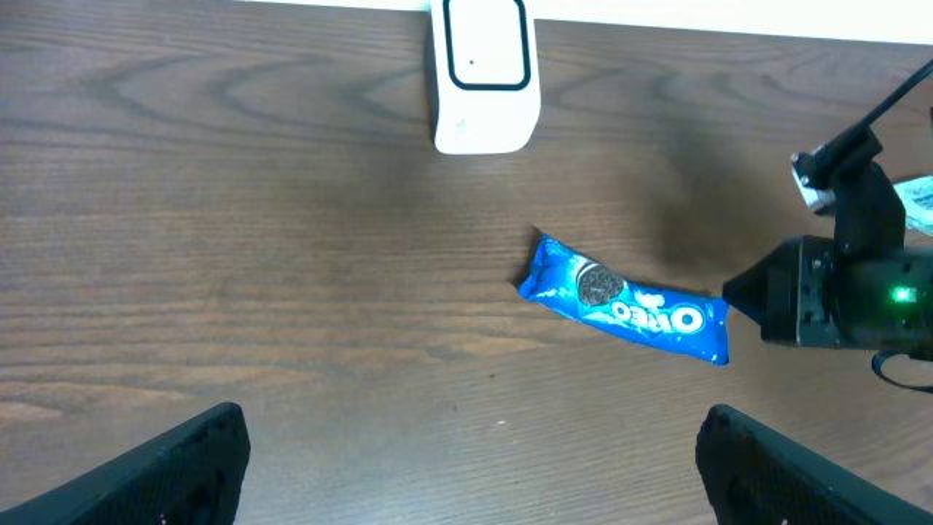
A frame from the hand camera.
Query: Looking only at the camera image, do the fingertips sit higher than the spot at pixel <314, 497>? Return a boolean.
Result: True
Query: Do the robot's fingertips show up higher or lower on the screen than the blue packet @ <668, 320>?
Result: Lower
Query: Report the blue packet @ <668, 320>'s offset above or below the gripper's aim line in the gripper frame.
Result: Down by 14.8 cm
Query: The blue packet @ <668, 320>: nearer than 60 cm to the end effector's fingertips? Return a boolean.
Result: True
